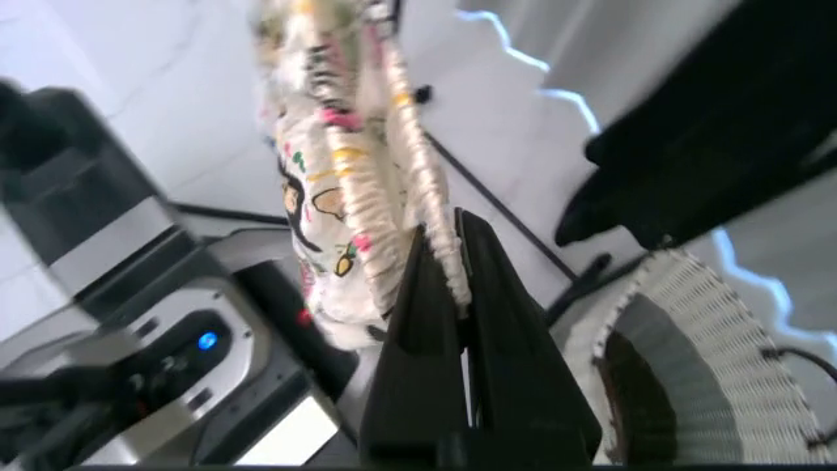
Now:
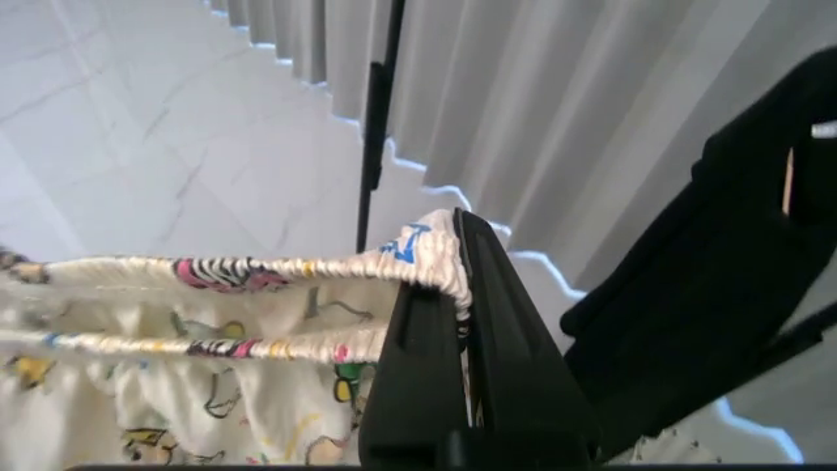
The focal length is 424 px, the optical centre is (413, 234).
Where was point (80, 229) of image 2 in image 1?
[96, 33]
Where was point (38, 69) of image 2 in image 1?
out of view
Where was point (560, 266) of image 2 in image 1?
[595, 107]
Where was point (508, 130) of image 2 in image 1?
out of view
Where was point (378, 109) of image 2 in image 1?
out of view
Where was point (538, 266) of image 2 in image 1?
[571, 106]
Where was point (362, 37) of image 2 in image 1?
out of view
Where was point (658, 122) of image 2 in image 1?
out of view
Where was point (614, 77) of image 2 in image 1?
out of view
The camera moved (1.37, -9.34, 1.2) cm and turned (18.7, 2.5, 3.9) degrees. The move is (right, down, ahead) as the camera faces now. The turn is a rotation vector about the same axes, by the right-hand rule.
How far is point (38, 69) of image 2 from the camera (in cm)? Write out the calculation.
Match in image 1: out of view, so can't triangulate
Depth by eye ≈ 169.0 cm
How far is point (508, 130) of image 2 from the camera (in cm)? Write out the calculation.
Match in image 1: out of view, so can't triangulate
Depth by eye ≈ 133.9 cm
